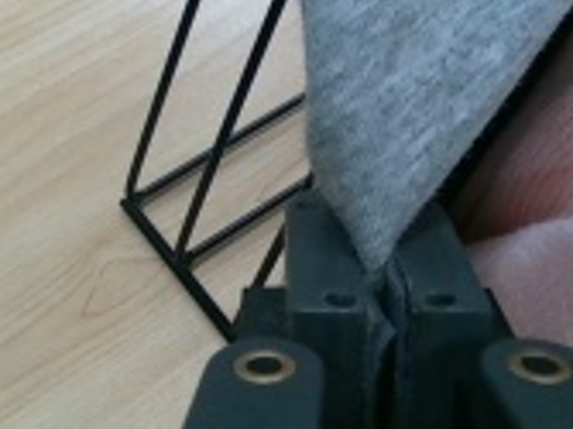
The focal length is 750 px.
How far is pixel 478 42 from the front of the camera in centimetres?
8.2

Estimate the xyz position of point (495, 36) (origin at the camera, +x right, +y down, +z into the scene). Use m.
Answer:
(0.023, -0.020, 0.082)

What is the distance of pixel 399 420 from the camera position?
0.266 ft

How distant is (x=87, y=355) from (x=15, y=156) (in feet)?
0.277

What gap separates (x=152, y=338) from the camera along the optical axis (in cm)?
22.9

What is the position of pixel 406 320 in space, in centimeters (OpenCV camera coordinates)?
(1.3, 1.1, 8.0)

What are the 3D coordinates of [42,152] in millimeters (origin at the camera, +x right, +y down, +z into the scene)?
(-88, -22, 268)

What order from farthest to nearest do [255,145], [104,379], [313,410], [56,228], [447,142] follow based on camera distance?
[255,145], [56,228], [104,379], [447,142], [313,410]

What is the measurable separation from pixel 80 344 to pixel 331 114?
0.533 ft

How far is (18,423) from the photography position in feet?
0.705

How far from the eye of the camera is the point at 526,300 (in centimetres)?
9.2

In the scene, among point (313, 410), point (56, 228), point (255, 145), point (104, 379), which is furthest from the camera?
point (255, 145)

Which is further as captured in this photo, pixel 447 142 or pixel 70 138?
pixel 70 138

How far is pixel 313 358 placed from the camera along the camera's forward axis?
72 millimetres

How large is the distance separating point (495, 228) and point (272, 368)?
0.164ft

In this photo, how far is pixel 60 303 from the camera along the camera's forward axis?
0.771 ft

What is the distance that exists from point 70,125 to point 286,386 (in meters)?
0.227

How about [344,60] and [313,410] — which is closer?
[313,410]

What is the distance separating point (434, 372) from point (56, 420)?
165 millimetres

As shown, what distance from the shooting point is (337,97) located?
0.291 ft

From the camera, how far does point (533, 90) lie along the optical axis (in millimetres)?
102

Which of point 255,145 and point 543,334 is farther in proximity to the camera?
point 255,145

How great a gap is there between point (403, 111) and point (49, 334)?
0.572 feet
